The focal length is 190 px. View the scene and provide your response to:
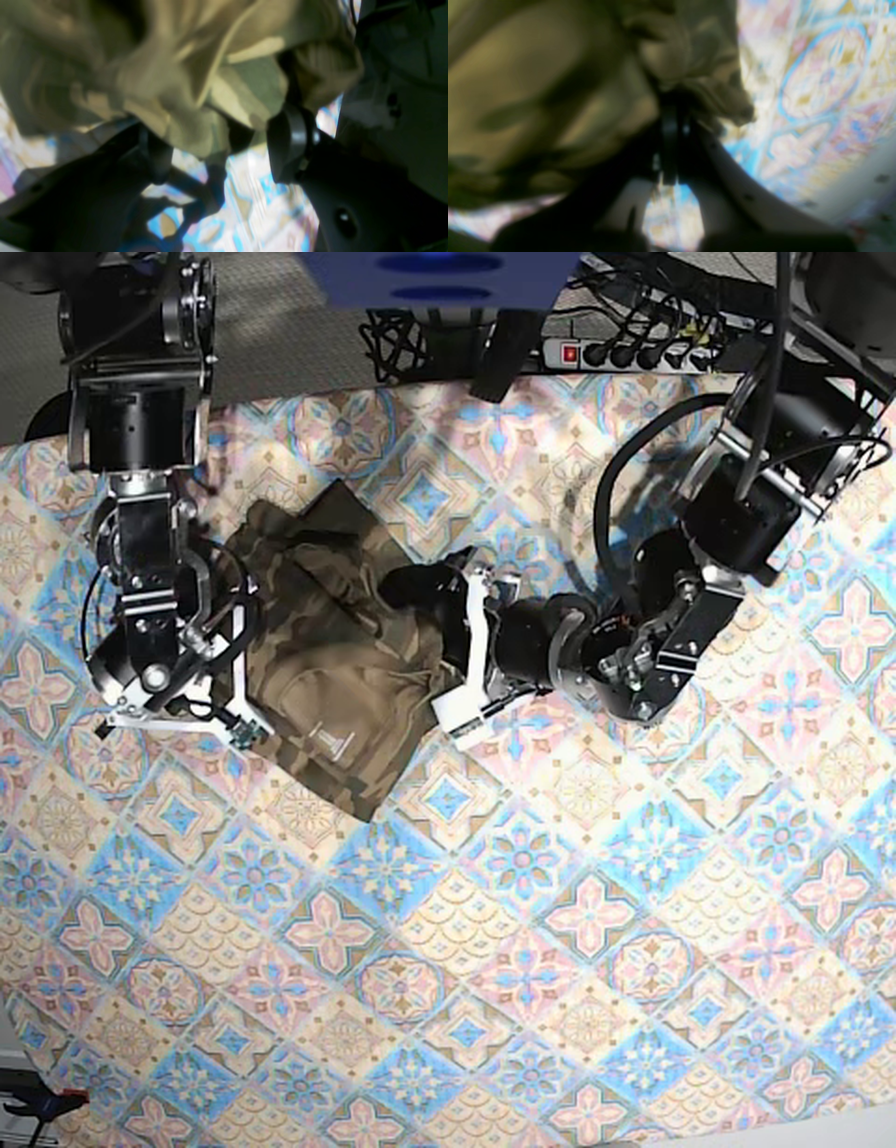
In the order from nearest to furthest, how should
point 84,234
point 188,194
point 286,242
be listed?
point 84,234
point 188,194
point 286,242

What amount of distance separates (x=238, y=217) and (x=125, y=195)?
87 mm

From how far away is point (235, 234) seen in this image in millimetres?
134

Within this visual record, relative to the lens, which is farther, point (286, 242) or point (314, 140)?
point (286, 242)

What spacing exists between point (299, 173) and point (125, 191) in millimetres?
70

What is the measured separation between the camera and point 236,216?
0.439ft

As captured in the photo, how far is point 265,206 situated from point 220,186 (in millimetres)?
46

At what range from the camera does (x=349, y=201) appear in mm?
60

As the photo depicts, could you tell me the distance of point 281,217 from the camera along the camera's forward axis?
0.16 m

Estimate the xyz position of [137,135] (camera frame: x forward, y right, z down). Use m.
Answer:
(0.076, -0.036, 0.003)

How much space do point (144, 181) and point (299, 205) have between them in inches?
5.50

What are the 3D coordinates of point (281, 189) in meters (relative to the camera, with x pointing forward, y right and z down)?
(0.155, 0.044, 0.050)

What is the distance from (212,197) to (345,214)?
8.0 centimetres

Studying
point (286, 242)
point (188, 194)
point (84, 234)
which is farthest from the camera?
point (286, 242)

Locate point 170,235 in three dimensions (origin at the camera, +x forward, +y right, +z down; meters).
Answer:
(0.112, -0.034, 0.064)

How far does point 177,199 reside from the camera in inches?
4.45

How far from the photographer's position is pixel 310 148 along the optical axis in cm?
7.5

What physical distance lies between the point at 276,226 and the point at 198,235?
0.222 feet

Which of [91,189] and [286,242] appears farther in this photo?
[286,242]

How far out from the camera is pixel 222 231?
5.08 inches

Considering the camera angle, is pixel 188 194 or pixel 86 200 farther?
pixel 188 194

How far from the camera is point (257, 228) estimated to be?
14.4cm

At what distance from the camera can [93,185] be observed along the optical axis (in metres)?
0.06
